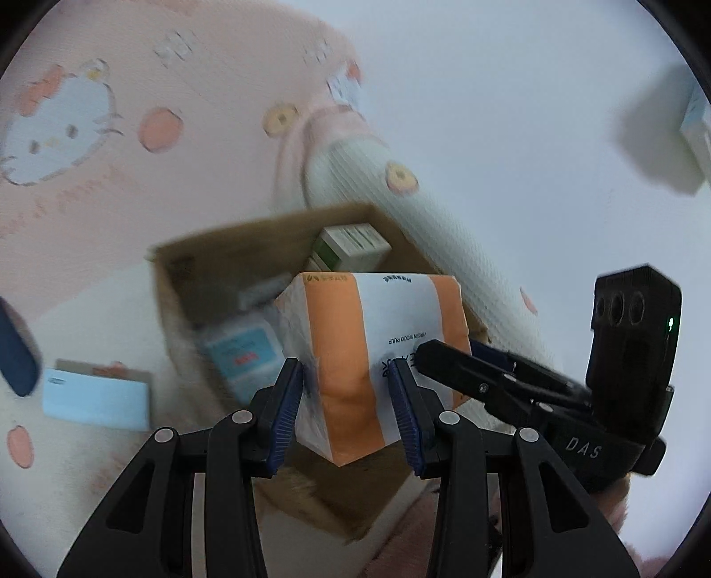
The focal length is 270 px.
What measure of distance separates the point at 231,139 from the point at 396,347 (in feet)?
1.369

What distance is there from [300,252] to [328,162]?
191mm

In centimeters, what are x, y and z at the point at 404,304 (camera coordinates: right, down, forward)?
(2.6, 0.4, 13.7)

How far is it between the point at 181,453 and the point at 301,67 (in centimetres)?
53.6

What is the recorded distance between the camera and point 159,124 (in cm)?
25.6

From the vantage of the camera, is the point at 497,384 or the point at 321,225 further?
the point at 321,225

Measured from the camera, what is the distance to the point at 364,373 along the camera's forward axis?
120mm

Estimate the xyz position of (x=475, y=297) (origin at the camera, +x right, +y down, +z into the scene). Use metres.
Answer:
(0.161, 0.001, 0.335)

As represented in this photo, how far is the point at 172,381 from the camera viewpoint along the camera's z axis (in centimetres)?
27.6

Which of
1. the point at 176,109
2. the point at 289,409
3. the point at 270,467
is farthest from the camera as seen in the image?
the point at 176,109

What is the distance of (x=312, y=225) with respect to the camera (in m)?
0.299

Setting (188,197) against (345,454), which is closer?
(345,454)

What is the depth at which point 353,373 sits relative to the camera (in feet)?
0.385

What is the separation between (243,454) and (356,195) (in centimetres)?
38.5

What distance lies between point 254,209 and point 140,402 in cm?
36.9

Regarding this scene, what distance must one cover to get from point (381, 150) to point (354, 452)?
0.410 m

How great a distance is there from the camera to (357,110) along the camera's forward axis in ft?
1.346

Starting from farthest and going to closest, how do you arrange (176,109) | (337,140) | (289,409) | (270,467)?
(337,140), (176,109), (289,409), (270,467)

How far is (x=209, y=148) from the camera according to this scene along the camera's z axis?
13.23 inches

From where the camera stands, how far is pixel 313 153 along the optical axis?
41.7 centimetres

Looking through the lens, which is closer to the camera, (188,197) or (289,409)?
(289,409)

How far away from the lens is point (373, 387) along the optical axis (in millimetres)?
121

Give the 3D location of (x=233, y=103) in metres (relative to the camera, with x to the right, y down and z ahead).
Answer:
(-0.185, -0.299, 0.315)
